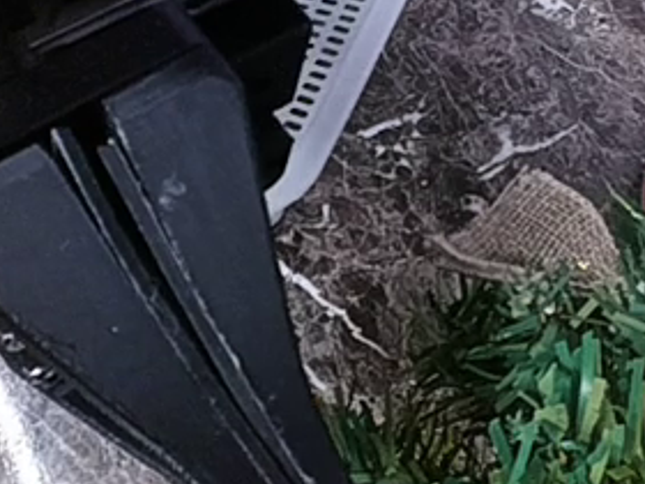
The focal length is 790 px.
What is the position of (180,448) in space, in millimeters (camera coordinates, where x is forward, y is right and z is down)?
(99, -19, 27)

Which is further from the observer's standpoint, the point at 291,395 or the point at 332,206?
the point at 332,206

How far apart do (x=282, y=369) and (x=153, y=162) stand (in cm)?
3.2

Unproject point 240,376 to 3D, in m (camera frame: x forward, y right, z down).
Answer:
(0.103, -0.011, 0.018)

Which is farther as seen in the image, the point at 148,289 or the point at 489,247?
the point at 489,247

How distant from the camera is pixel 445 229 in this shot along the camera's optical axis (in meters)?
0.420

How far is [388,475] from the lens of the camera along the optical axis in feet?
0.542

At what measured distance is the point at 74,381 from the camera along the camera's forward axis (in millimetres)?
97

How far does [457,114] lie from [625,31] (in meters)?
0.134

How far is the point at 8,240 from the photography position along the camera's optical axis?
0.094 m

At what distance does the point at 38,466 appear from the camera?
37.7 cm

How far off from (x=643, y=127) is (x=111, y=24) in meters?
0.399

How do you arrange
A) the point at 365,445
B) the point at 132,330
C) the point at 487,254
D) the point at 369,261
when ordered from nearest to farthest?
1. the point at 132,330
2. the point at 365,445
3. the point at 487,254
4. the point at 369,261

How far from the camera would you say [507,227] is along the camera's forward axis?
7.70 inches

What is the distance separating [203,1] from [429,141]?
0.333 meters

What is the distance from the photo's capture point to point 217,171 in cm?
10.6

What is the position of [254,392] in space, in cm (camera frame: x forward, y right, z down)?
(10.4, -0.9, 2.0)

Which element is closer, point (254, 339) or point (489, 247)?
point (254, 339)

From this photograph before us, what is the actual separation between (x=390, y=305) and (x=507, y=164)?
108 millimetres

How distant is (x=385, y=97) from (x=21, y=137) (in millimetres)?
376

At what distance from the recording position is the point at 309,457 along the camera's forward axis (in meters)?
0.105

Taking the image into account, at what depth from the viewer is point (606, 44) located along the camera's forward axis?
469mm

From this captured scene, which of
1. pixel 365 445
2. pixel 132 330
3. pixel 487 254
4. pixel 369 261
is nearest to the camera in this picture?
pixel 132 330
